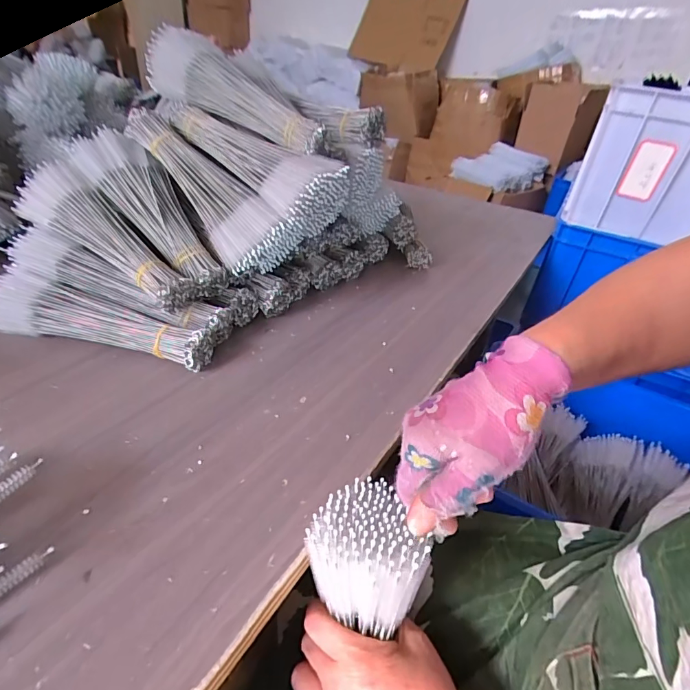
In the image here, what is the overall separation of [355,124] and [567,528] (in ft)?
1.762

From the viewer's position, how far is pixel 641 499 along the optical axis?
756 millimetres

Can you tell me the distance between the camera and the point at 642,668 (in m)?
0.217

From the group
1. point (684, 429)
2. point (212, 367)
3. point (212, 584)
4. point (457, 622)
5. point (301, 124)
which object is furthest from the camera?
point (684, 429)

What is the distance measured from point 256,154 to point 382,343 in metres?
0.277

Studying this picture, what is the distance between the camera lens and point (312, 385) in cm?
44.7

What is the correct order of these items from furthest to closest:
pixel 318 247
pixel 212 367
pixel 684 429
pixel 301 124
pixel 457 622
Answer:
pixel 684 429 → pixel 318 247 → pixel 301 124 → pixel 212 367 → pixel 457 622

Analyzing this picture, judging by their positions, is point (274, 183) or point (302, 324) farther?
point (302, 324)

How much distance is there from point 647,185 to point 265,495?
2.648 feet

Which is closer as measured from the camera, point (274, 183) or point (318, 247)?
point (274, 183)

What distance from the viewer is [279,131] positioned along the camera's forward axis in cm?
52.8

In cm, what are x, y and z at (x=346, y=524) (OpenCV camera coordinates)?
(0.1, 12.1, 28.5)

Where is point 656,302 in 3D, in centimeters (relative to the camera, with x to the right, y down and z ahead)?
(20.4, -2.8, 27.7)

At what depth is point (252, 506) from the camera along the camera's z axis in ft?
1.065

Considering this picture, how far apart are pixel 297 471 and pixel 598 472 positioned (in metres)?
0.678

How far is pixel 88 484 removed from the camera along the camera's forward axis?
0.327 m

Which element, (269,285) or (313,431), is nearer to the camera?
(313,431)

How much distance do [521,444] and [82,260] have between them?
0.479m

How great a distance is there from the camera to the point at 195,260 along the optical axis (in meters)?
0.474

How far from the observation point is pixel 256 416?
404 millimetres

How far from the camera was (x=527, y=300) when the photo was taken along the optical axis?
0.838 metres

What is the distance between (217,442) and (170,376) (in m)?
0.106

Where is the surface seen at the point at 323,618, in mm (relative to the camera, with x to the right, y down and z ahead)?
(-15, 188, 291)
